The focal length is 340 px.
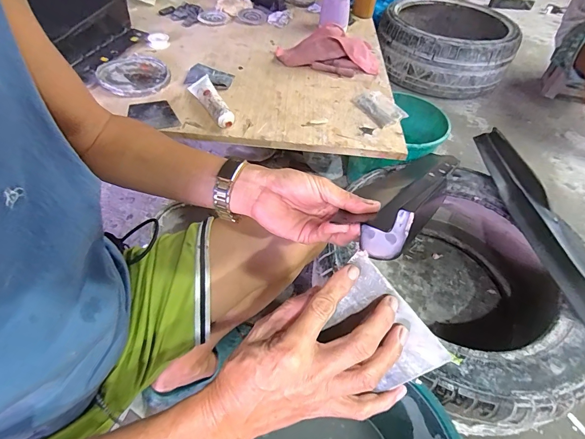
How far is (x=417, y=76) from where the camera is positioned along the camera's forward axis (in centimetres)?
153.6

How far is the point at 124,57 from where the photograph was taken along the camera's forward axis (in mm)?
813

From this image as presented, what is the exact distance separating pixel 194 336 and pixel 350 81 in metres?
0.67

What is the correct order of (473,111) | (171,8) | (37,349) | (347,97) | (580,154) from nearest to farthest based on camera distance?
(37,349) → (347,97) → (171,8) → (580,154) → (473,111)

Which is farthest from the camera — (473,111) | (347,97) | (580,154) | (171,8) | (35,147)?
(473,111)

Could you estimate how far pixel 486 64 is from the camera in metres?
1.46

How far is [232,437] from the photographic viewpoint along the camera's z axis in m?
0.26

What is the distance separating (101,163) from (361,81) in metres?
0.66

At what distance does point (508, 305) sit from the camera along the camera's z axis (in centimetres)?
100.8

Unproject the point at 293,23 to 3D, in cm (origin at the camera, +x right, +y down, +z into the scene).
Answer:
(0.2, -58.8, 102.5)

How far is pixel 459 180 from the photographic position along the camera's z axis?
868mm

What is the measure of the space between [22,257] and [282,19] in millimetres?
974

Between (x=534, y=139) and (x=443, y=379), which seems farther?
(x=534, y=139)

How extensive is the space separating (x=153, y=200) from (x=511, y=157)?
1.02 meters

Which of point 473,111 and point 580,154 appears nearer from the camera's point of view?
point 580,154

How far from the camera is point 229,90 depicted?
2.531ft

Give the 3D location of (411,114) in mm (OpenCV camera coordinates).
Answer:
(375, -331, 1078)

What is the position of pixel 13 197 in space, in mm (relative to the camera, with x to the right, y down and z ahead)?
(-224, -17, 274)

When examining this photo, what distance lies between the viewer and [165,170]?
363 mm

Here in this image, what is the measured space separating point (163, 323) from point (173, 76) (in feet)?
1.89

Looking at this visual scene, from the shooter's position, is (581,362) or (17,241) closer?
(17,241)

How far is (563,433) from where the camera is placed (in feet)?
2.29

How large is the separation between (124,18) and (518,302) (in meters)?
1.33
